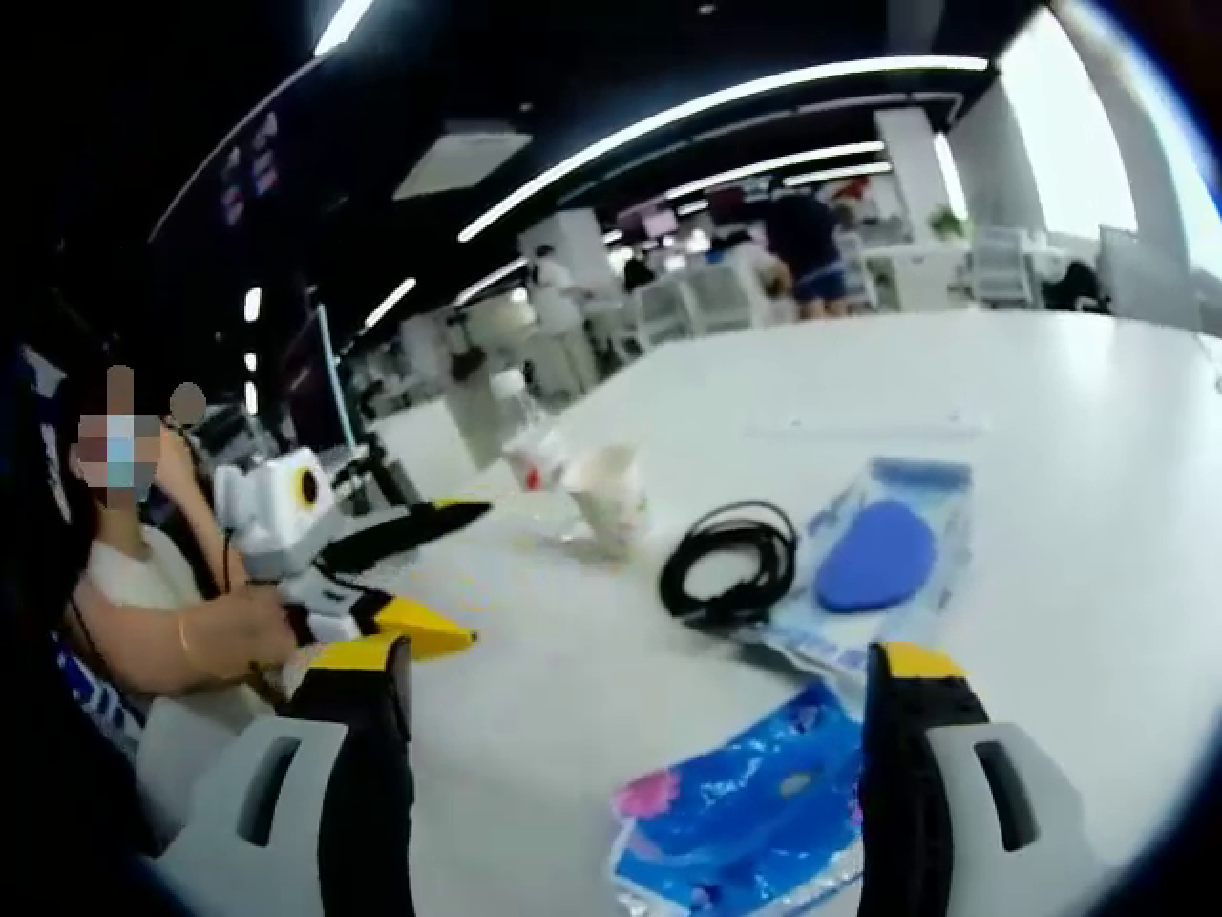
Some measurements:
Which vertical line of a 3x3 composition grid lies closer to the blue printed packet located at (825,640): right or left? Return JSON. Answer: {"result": "right"}
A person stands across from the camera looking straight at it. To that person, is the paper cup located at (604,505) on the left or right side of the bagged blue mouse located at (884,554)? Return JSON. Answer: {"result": "right"}
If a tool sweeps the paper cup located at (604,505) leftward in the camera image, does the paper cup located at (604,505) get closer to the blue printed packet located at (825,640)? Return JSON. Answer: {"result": "no"}
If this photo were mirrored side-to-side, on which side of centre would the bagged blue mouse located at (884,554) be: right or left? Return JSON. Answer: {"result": "left"}
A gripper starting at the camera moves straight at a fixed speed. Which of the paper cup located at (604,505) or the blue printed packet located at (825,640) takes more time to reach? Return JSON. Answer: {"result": "the paper cup"}
